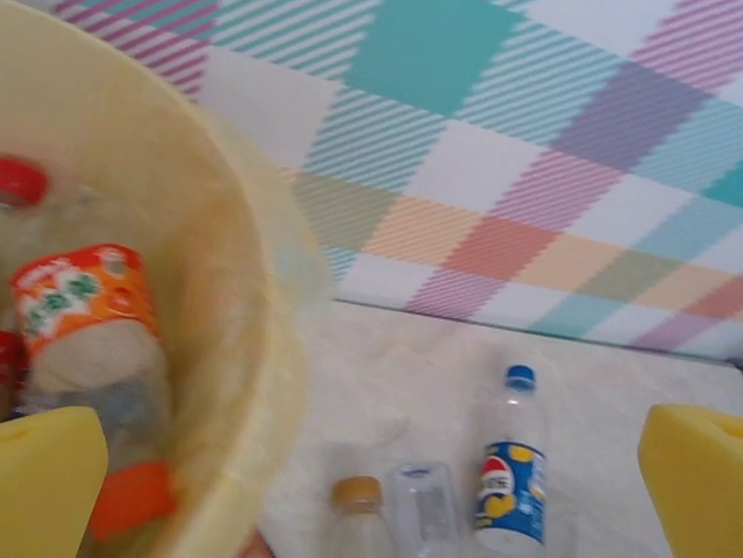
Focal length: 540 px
Which gripper side, left or right, should face away from the orange-label bottle at (82, 298) for a sideways push, as the camera sees it? right
If you swept your gaze across the photo from one side edge to the other, which edge, right or left, should you start from to reach the red-capped bottle at (10, 179) as late as possible? right
